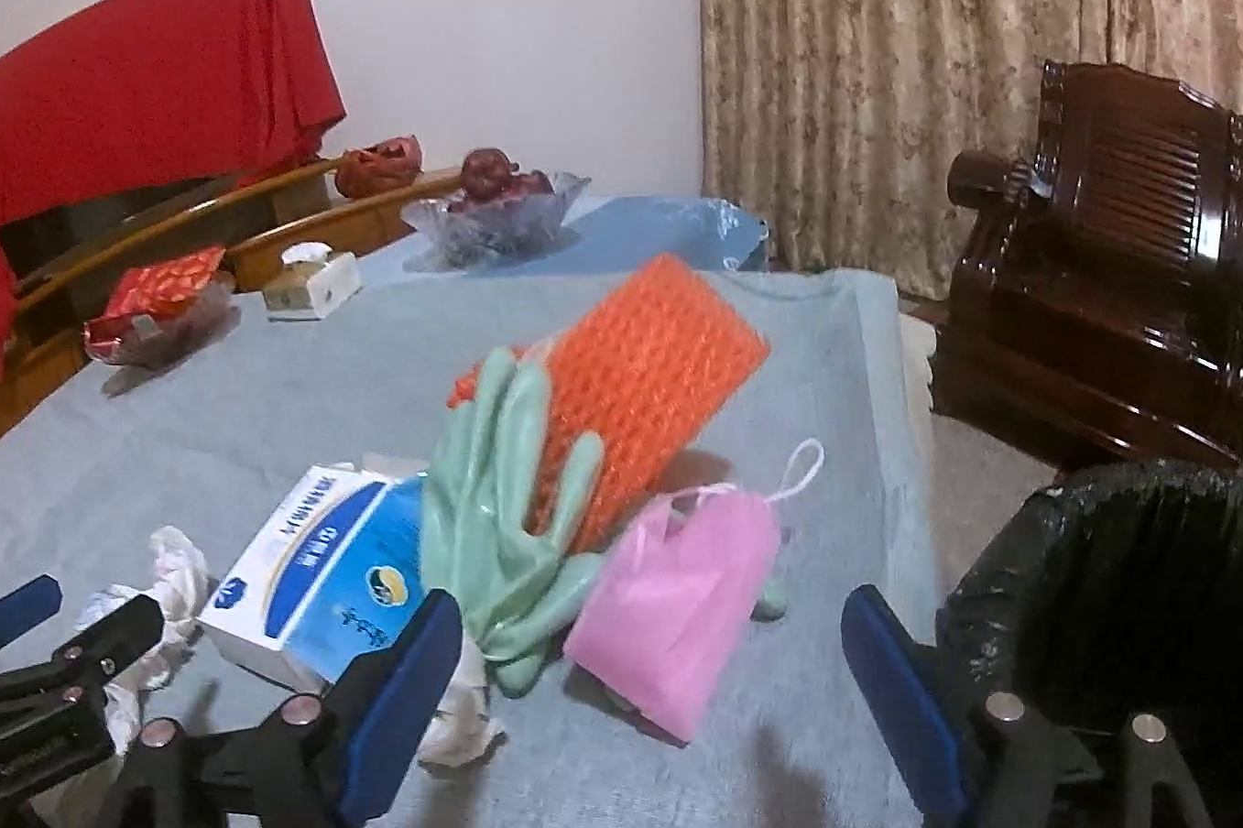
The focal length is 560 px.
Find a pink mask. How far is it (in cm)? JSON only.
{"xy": [663, 616], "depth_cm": 15.7}
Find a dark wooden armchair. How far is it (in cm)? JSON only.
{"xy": [1117, 298], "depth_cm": 97.8}
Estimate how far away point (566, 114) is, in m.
1.85
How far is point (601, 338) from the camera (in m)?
0.22
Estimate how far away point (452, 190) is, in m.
1.35
